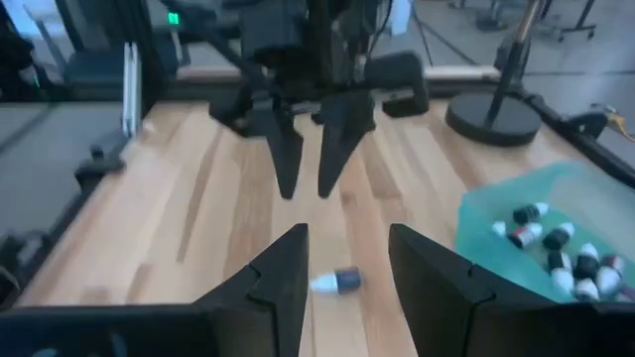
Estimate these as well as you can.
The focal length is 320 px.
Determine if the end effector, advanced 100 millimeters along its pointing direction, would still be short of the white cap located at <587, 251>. Yes.
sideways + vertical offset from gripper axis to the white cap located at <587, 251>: Right by 273 millimeters and down by 133 millimeters.
